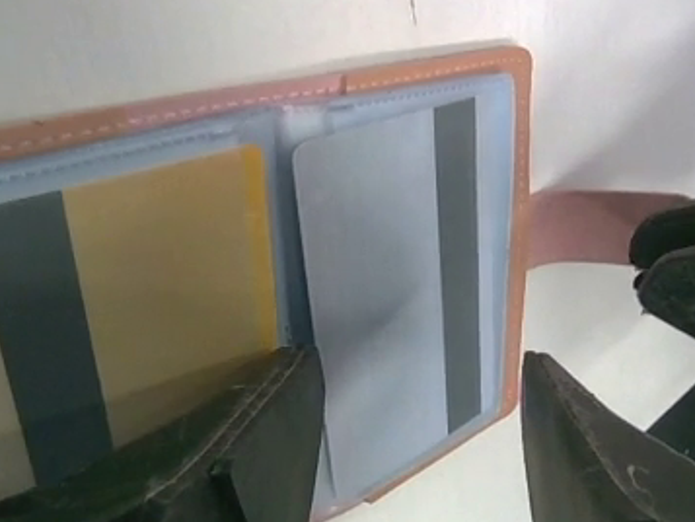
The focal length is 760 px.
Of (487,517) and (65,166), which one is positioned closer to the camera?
(65,166)

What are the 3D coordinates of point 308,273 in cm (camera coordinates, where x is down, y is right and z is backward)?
(0.3, -0.7, -15.1)

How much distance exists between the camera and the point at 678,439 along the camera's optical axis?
322 mm

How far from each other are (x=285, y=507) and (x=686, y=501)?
66mm

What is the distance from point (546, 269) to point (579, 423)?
12.5 cm

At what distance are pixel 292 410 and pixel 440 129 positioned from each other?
0.074 metres

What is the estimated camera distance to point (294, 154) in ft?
0.473

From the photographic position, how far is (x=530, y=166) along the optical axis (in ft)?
0.648

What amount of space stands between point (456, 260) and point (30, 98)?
0.096m

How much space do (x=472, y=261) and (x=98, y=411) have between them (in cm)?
9.0

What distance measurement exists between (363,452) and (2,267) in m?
0.095

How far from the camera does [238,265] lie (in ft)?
0.460

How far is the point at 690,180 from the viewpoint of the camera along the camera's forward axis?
25.7 centimetres

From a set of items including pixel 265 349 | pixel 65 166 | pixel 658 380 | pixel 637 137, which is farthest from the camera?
pixel 658 380

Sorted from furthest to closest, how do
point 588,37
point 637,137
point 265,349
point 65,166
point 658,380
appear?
1. point 658,380
2. point 637,137
3. point 588,37
4. point 265,349
5. point 65,166

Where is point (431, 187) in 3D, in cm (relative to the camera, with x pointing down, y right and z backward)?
(-1.6, 1.9, -16.8)

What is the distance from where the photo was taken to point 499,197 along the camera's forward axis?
18.2cm

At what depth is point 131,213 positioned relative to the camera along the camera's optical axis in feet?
0.415

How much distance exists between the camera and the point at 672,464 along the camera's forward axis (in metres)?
0.084

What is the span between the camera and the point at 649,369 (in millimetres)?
283

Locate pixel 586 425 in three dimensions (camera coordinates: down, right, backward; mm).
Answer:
(21, 31, -96)

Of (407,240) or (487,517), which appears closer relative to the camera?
(407,240)

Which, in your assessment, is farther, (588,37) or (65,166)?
(588,37)
